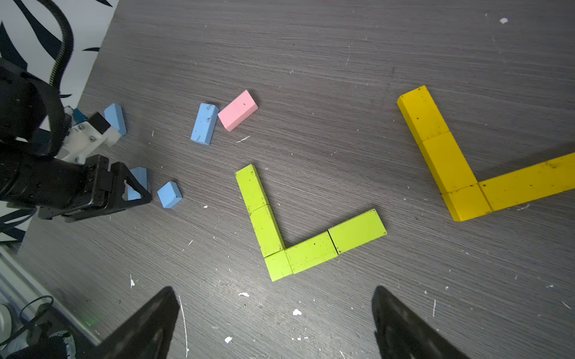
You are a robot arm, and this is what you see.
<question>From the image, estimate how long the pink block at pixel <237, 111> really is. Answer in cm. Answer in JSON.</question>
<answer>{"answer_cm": 6.1}</answer>
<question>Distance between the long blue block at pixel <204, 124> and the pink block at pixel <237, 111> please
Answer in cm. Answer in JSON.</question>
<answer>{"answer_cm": 6.2}</answer>
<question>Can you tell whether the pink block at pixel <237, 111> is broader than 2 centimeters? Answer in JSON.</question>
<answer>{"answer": true}</answer>
